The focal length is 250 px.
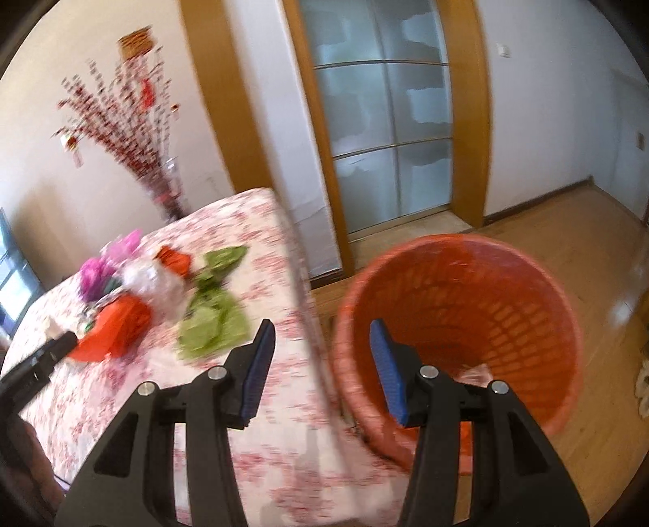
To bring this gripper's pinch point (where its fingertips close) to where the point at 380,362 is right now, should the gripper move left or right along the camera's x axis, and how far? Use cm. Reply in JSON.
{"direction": "right", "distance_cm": 2.2}

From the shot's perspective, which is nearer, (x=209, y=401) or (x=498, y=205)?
(x=209, y=401)

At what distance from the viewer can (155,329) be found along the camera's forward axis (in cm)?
26.5

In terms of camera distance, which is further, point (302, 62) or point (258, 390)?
point (302, 62)

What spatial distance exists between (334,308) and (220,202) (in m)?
0.850

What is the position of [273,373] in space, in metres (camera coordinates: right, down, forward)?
(-0.043, 0.096, 0.201)

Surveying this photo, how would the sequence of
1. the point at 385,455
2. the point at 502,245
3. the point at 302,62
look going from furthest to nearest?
1. the point at 302,62
2. the point at 502,245
3. the point at 385,455

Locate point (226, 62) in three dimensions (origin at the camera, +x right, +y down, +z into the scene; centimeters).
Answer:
(-34.1, -71.7, 61.4)

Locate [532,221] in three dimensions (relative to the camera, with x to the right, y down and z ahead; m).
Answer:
(1.651, -0.341, 1.416)

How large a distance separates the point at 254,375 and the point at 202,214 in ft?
1.751

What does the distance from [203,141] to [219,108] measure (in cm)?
14.1

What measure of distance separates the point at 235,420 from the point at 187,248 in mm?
425

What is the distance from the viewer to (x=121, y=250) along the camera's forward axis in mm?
271

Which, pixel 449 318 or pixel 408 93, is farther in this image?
pixel 408 93

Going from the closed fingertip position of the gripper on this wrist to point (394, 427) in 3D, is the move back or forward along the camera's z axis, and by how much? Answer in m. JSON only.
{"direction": "forward", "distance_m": 0.026}

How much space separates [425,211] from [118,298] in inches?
70.25

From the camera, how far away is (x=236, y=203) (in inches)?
20.10

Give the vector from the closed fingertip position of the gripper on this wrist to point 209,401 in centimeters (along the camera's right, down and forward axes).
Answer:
(-3.5, 0.5, -6.8)

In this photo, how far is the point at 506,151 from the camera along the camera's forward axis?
3.833 ft

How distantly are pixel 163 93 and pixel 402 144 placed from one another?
1278mm

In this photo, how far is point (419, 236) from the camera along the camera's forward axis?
152.7cm

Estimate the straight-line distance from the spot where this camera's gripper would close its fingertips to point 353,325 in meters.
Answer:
0.123

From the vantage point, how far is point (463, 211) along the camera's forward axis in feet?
5.054

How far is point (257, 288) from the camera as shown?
291mm

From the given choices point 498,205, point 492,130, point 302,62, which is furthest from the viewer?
point 498,205

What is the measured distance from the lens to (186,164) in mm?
805

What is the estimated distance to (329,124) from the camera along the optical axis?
1.159 m
